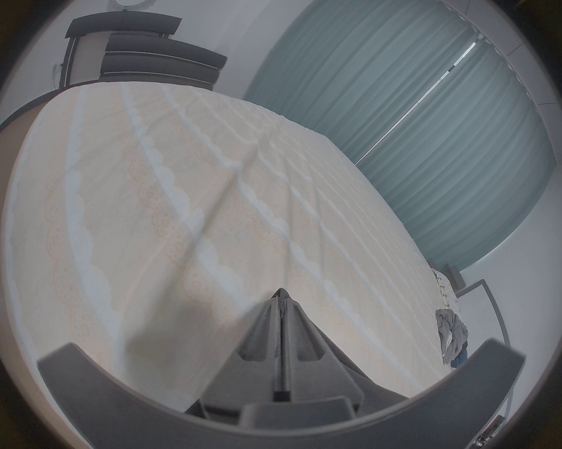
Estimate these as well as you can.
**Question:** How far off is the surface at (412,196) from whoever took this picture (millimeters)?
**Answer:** 1132 millimeters

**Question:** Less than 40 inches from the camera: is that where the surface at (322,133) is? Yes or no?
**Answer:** no

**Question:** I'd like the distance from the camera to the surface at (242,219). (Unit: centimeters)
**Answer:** 13.3 centimeters

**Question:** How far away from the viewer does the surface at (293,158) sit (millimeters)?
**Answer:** 295 millimeters

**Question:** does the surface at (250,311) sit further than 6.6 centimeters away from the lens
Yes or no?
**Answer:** yes

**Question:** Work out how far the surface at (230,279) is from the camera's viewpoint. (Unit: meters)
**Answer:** 0.099 meters

